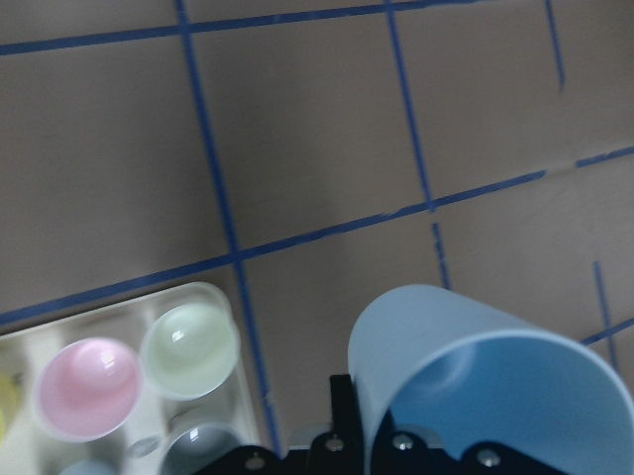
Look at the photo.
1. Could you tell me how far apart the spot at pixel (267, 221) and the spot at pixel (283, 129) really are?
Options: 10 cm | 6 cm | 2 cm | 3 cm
10 cm
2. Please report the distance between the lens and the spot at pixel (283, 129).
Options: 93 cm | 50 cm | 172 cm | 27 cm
50 cm
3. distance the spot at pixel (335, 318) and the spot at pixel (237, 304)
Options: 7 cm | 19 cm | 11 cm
11 cm
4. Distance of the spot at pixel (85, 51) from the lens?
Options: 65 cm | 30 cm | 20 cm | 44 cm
44 cm
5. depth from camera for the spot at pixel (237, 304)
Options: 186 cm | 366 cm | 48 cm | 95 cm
48 cm
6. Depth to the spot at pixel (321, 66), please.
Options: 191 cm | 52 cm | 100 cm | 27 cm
52 cm
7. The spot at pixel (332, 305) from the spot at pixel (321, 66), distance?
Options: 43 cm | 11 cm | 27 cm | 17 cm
27 cm
